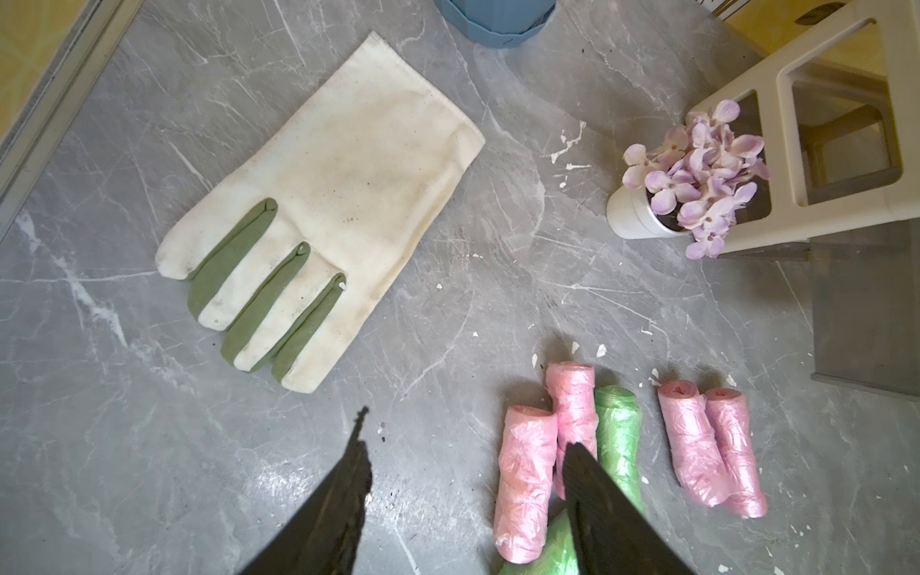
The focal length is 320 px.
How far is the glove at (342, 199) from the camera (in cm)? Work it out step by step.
Real size ≈ 24.5 cm
Opposite edges: (224, 330), (440, 93)
Size in the image = √((440 − 224)² + (330 − 93)²) = 321 px
Distance from the camera = focal length × real size / size in the image = 320 × 24.5 / 321 = 24.4 cm
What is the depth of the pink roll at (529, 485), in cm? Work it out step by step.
Real size ≈ 3.9 cm
Opposite edges: (499, 482), (551, 488)
Size in the image = √((551 − 499)² + (488 − 482)²) = 52 px
Distance from the camera = focal length × real size / size in the image = 320 × 3.9 / 52 = 24.0 cm
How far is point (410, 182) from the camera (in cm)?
26.8
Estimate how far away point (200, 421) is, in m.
0.222
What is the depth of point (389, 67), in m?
0.278
